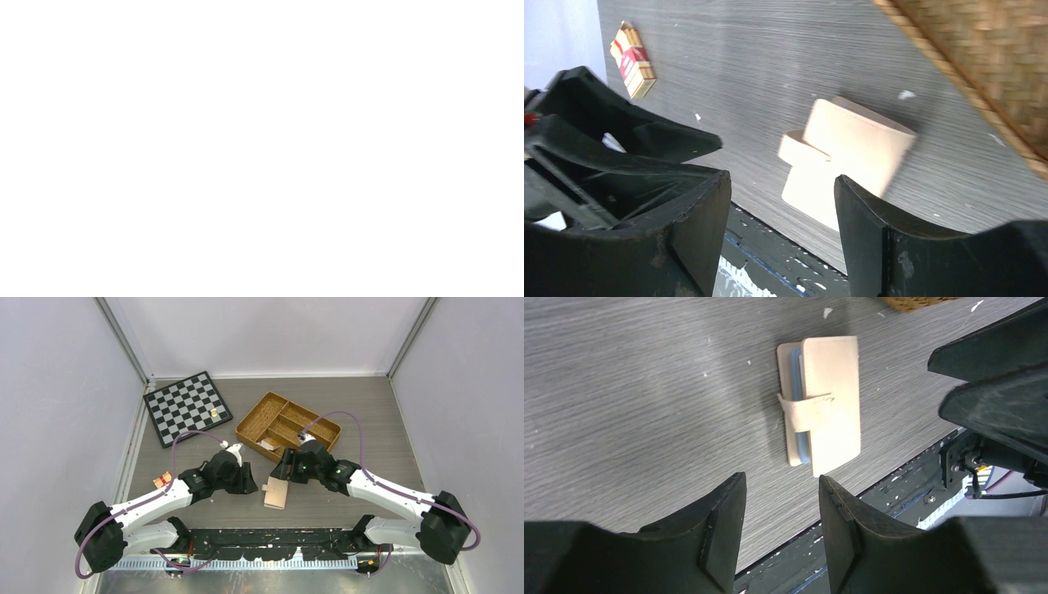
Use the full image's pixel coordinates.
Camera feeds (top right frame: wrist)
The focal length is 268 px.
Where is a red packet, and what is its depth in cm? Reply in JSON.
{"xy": [634, 59], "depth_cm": 41.5}
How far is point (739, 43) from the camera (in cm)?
29.7
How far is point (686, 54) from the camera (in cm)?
36.2
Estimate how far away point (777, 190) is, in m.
0.314
